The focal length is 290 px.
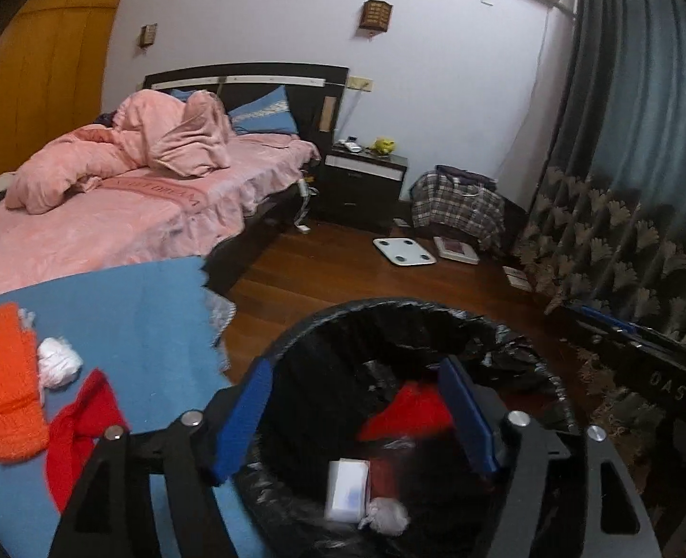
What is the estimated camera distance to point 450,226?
1822 mm

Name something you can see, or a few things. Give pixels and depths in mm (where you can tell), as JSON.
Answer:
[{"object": "crumpled tissue", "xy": [385, 514]}, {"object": "trash bin", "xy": [306, 329], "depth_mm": 303}, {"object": "blue desk", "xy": [130, 319], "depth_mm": 279}, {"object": "white box", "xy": [347, 488]}, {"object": "white wad", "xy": [59, 362]}, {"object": "orange cloth", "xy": [6, 381]}]

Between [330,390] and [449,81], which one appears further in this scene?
[449,81]

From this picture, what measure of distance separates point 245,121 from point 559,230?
204.8cm

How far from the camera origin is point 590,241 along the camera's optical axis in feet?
3.347

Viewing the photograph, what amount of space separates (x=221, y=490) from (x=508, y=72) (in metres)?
2.394

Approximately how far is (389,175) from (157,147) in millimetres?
1251

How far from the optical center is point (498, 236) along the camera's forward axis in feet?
5.851

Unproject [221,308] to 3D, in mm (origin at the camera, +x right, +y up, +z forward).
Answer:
(-217, -51, 491)

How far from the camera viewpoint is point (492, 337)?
32.5 cm

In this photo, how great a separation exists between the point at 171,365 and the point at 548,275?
1.773 m

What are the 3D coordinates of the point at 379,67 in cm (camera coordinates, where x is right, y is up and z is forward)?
(22.9, 145.6, 162.3)

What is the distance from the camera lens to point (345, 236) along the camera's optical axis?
173.7 centimetres

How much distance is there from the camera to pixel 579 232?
1.133m

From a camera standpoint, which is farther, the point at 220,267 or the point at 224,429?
the point at 220,267

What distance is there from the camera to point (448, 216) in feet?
5.873

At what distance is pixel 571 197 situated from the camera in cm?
123.4

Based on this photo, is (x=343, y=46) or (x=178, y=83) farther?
(x=178, y=83)
